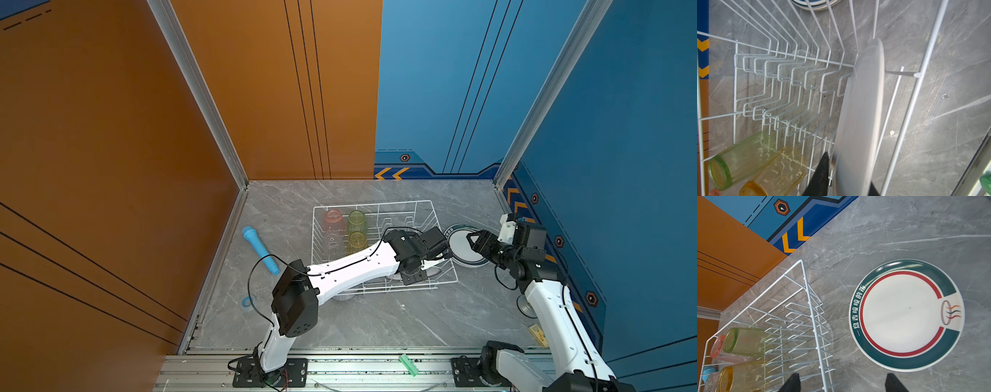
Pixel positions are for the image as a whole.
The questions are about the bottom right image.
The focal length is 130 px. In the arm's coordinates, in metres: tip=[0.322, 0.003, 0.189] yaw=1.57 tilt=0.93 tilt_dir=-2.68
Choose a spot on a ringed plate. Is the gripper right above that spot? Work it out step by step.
Ringed plate: pixel (905, 313)
Spot straight below the gripper: (888, 365)
Error right in the picture ≈ 0.034 m
Error up in the picture ≈ 0.080 m
Picture right, in the arm's axes = (cos(yaw), sin(yaw)) = (cos(1.57), sin(1.57)) = (0.001, 1.000)
Picture up, in the arm's axes = (-sin(yaw), cos(yaw)) = (-1.000, 0.001)
Move = error right * picture right + error up * picture up = 0.034 * (0.001, 1.000) + 0.080 * (-1.000, 0.001) = (-0.080, 0.034) m
New position = tip + move = (0.322, 0.003) + (-0.080, 0.034) = (0.242, 0.037) m
Length of the move = sqrt((-0.080)^2 + 0.034^2) = 0.087 m
Lined up (within 0.02 m)? 0.087 >= 0.02, so no
